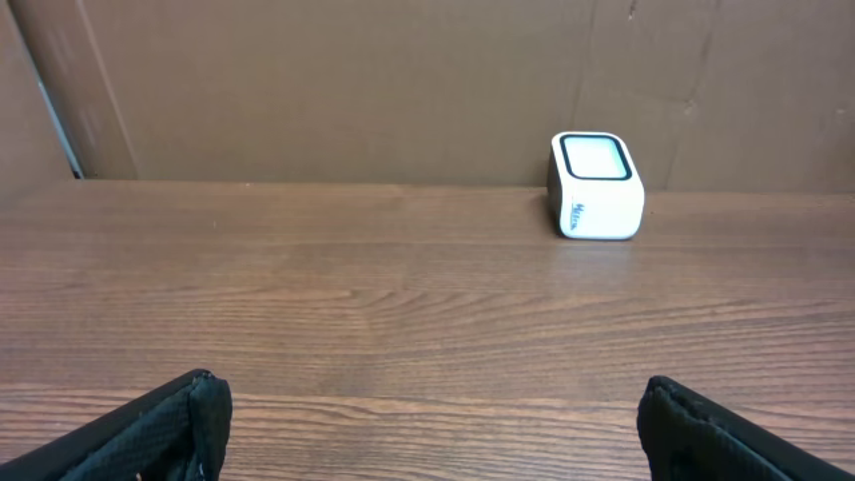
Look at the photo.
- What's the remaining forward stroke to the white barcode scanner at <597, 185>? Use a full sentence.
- The axial distance from the jaws to the white barcode scanner at <597, 185> is 0.383 m.
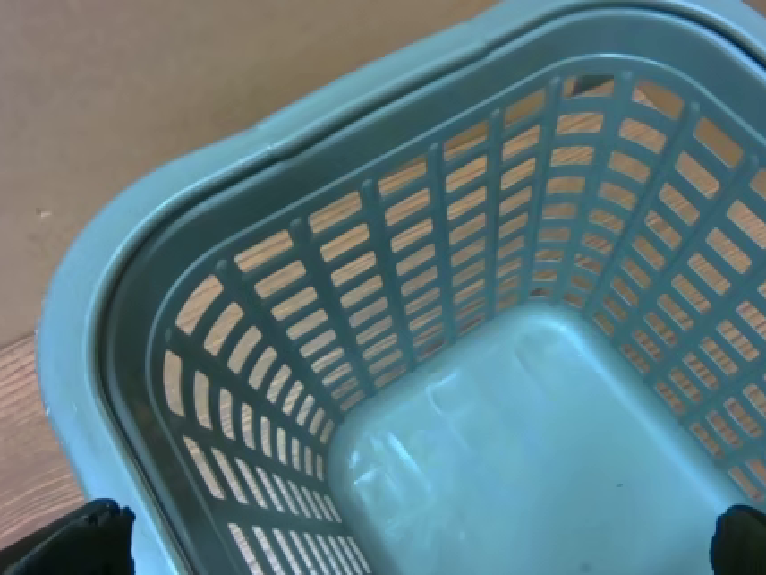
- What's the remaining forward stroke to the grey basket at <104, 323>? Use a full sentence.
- The axial distance from the jaws to the grey basket at <104, 323> is 0.085 m.
